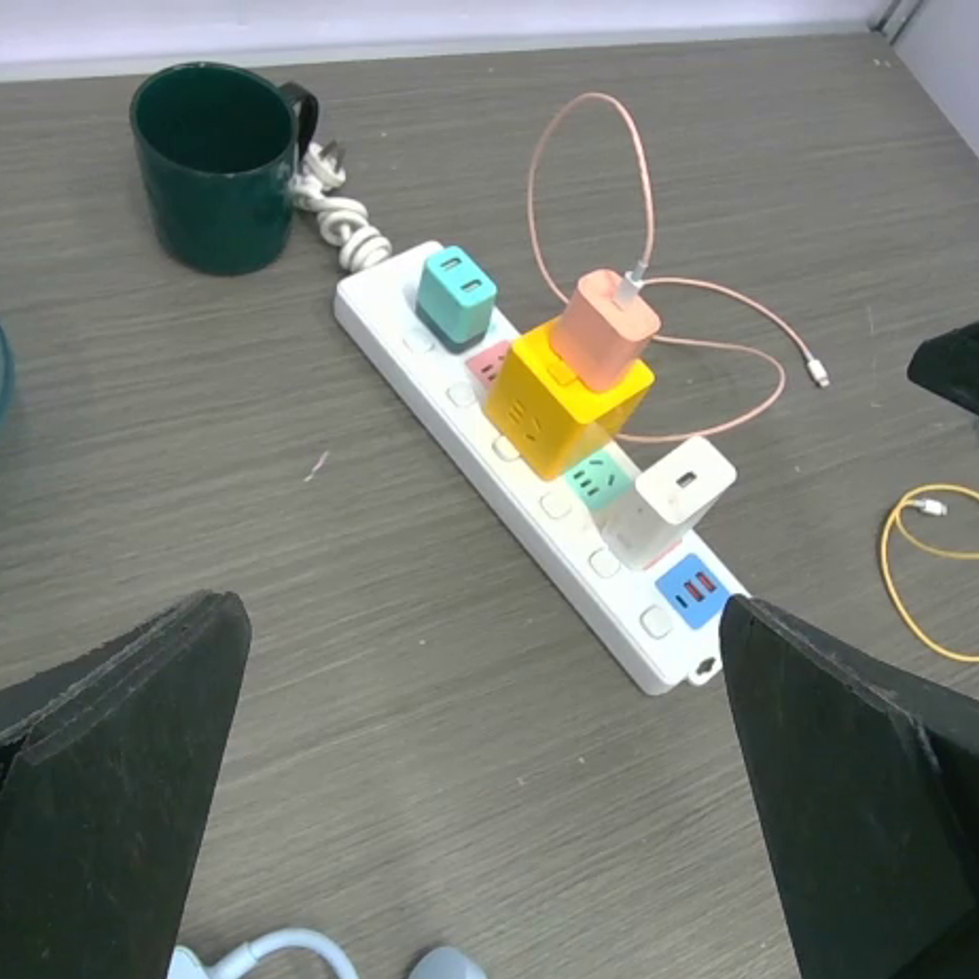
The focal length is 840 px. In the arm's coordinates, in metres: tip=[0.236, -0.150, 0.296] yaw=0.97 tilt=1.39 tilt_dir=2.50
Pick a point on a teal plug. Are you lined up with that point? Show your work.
Teal plug: pixel (458, 295)
Going straight down, the gripper lands at: (354, 835)
Error right in the image ≈ 0.027 m
Error up in the image ≈ 0.262 m
Image right, in the arm's axes = (cos(yaw), sin(yaw)) = (cos(0.97), sin(0.97)) = (0.565, 0.825)
Image up, in the arm's axes = (-sin(yaw), cos(yaw)) = (-0.825, 0.565)
Move = error right × image right + error up × image up = 0.027 × (0.565, 0.825) + 0.262 × (-0.825, 0.565) = (-0.201, 0.170) m
Target = tip + move = (0.236, -0.150) + (-0.201, 0.170) = (0.035, 0.020) m
Distance to move = √((-0.201)² + 0.170²) = 0.263 m
Lined up (within 0.02 m)? 0.263 ≥ 0.02, so no
